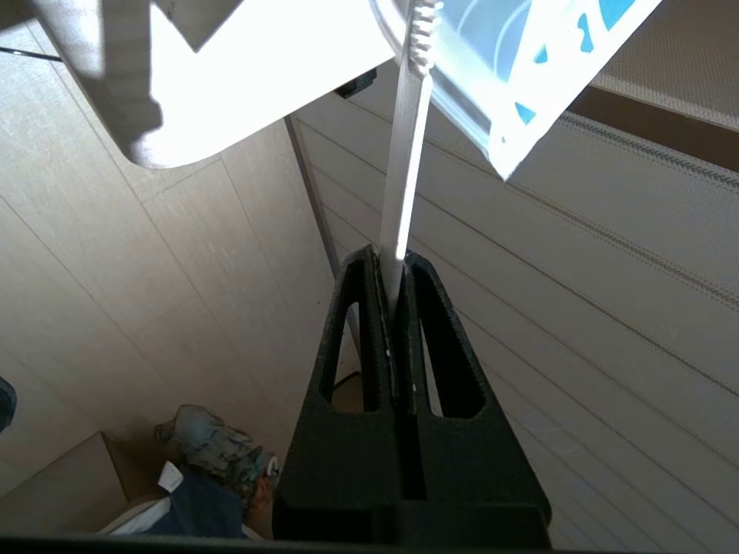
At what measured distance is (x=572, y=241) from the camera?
2.128 ft

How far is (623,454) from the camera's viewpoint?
2.752 ft

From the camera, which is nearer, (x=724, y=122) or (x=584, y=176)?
(x=724, y=122)

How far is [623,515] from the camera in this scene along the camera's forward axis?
96.0cm

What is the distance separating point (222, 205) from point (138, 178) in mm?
193

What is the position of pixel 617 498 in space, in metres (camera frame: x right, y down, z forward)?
(0.457, 0.408, 0.937)

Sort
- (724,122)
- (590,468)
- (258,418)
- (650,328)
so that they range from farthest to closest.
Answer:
(258,418), (590,468), (650,328), (724,122)

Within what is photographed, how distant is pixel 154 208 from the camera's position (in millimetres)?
1033

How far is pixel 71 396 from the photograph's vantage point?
3.794 feet

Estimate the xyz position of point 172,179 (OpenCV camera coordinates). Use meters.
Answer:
(-0.417, -0.207, 1.028)

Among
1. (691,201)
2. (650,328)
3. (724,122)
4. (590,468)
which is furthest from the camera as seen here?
(590,468)

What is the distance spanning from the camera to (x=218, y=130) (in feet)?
0.783

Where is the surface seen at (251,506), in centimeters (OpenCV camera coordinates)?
(-37.4, 72.4, 154.4)

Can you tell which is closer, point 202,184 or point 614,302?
point 614,302

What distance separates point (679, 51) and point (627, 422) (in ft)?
2.187

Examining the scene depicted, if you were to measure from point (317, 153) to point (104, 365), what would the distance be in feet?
2.371

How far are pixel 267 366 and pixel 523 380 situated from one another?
79.8 centimetres

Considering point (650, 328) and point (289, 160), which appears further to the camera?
point (289, 160)

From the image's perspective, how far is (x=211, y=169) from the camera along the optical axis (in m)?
1.063

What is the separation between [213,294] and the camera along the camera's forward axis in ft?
4.060

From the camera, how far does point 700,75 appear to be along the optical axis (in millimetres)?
242

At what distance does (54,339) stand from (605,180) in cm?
110.8

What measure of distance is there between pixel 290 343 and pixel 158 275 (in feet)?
1.590
